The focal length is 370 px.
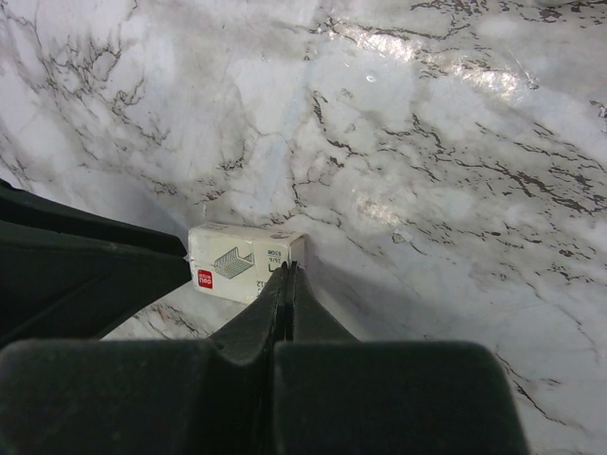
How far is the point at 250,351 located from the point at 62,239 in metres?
0.117

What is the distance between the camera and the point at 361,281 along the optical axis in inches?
5.82

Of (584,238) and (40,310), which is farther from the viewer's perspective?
(40,310)

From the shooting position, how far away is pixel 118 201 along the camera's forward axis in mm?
231

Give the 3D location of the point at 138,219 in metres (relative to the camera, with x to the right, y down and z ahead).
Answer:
(-0.100, -0.006, 0.222)

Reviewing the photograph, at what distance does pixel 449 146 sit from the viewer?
12.0 cm

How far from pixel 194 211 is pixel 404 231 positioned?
11.1 centimetres

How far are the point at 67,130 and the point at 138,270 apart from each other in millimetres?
147

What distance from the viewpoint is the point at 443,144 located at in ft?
0.398

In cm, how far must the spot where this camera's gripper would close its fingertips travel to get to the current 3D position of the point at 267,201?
3.8

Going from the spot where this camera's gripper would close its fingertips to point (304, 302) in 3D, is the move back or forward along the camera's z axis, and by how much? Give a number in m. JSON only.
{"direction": "back", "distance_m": 0.044}

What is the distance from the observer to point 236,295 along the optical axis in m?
0.167

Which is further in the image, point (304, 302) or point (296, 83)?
point (296, 83)

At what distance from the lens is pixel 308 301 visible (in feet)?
0.348

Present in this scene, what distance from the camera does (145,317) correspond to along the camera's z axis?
9.45 inches

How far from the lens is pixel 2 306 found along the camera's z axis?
14.2 centimetres

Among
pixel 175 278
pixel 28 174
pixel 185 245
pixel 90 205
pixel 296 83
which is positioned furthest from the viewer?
pixel 28 174

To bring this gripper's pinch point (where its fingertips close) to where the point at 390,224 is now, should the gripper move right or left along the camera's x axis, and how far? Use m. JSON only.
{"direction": "right", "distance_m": 0.037}

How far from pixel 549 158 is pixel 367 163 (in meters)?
0.057

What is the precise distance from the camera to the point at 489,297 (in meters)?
0.123

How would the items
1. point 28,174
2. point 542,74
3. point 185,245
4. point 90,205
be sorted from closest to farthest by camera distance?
point 542,74, point 185,245, point 90,205, point 28,174

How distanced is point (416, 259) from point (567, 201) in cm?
4.9

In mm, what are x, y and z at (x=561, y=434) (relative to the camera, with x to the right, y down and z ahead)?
(82, 66, 119)

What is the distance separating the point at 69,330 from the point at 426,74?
17.4cm

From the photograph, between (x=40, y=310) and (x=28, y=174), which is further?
(x=28, y=174)

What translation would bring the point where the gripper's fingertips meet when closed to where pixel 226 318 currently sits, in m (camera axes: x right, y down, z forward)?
(-0.036, 0.028, 0.048)

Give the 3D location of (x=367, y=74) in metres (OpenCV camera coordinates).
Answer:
(0.022, -0.055, 0.130)
